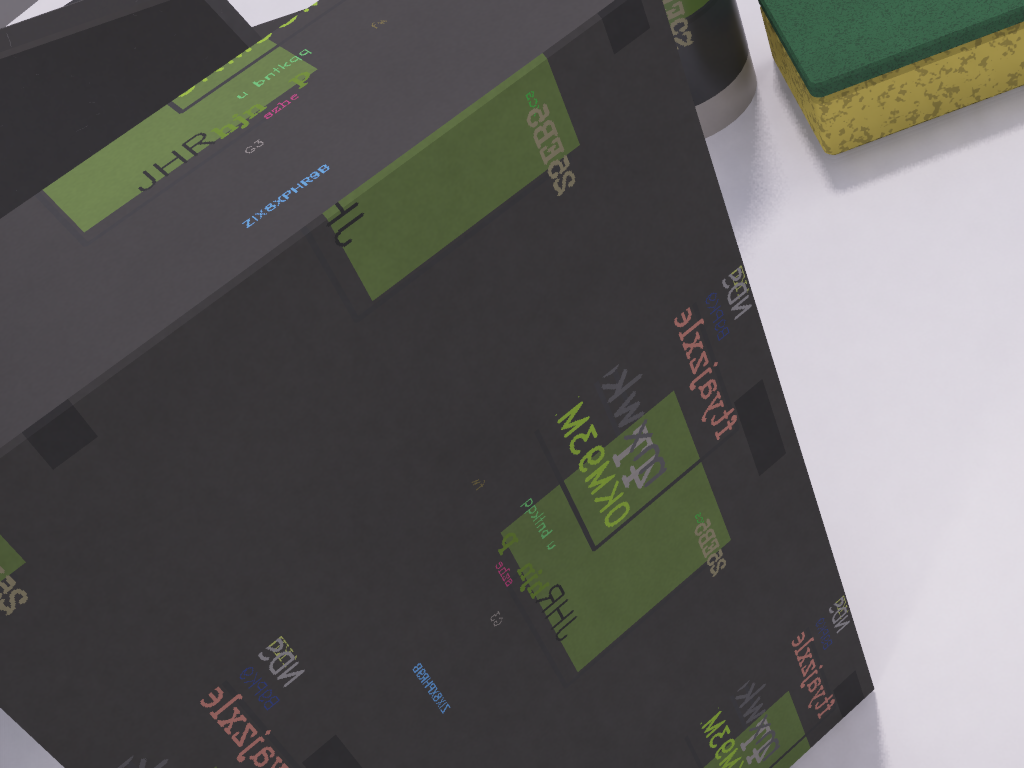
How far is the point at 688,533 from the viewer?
296 millimetres

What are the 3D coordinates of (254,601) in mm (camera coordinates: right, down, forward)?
(-42, 35, 238)

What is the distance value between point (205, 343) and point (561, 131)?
6.5 cm

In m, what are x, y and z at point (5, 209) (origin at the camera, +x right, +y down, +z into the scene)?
(-0.141, -0.049, 0.411)

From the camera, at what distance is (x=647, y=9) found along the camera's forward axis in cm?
23.1

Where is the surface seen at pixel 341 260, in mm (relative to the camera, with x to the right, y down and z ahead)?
(-25, -18, 219)

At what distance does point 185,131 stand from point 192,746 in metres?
0.102

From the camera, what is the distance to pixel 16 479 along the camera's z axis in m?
0.204

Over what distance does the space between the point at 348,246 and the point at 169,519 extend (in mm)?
49

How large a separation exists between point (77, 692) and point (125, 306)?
6.1 cm

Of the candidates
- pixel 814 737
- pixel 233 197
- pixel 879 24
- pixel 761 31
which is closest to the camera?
pixel 233 197

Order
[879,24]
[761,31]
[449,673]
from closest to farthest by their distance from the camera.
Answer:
[449,673], [879,24], [761,31]

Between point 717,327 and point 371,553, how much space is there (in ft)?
0.253

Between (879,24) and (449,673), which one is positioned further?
(879,24)

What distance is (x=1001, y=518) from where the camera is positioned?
390 millimetres

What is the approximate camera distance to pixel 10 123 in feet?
1.214

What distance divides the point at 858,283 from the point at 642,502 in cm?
20.9

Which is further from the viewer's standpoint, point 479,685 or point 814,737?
point 814,737

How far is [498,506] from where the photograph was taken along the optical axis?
0.857 ft

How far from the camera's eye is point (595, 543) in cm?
28.1

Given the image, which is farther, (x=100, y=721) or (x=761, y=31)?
(x=761, y=31)

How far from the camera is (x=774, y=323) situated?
46.7 cm

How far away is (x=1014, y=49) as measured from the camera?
0.493 metres
